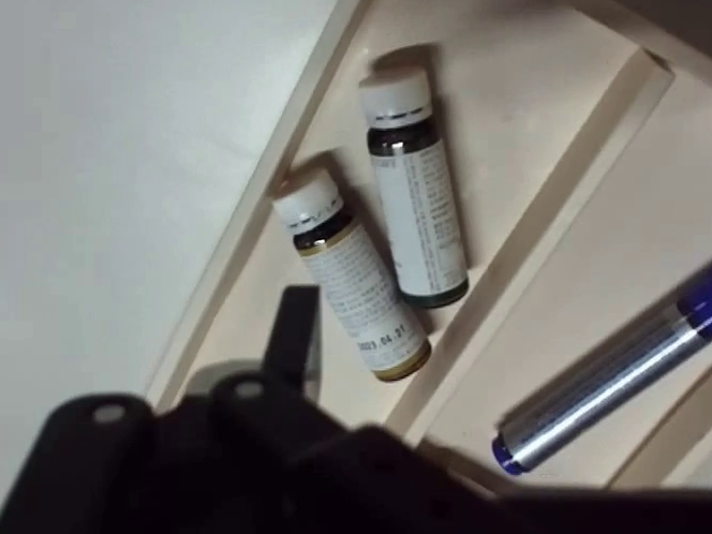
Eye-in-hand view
The segment joining the spot at <19, 183> and the divider at <540, 241> has a length of 19.0 cm.
The estimated depth of the spot at <502, 321> from the camera is 27.5 cm.
From where the picture was taken, the divider at <540, 241> is about 26.0 cm away.
The distance from the spot at <45, 233> to the spot at <502, 321> is 17.4 cm.
The camera is separated from the spot at <554, 408> by 28.7 cm.
In camera coordinates, the spot at <643, 377> has a depth of 26.9 cm.
